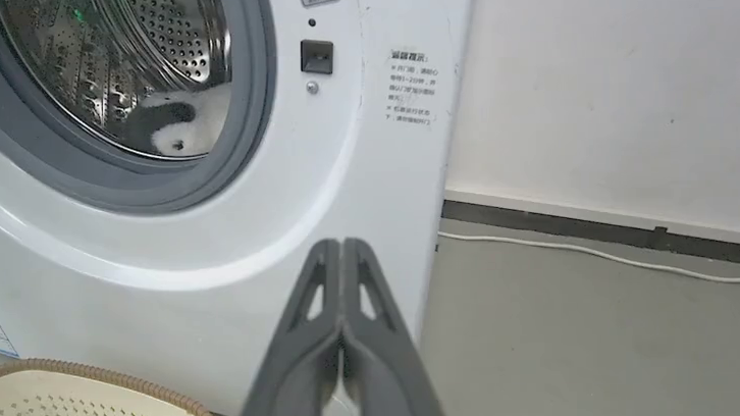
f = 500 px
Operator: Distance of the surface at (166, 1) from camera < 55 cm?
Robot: no
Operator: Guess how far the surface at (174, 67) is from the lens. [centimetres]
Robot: Estimated at 72.9 cm.
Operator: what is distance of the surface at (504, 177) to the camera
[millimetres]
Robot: Estimated at 940 mm.
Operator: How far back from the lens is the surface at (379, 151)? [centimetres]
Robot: The surface at (379, 151) sits about 34.8 cm away.
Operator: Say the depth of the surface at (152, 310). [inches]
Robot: I'd say 19.8 in.
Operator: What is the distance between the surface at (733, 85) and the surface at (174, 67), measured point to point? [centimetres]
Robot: Around 83.7 cm.
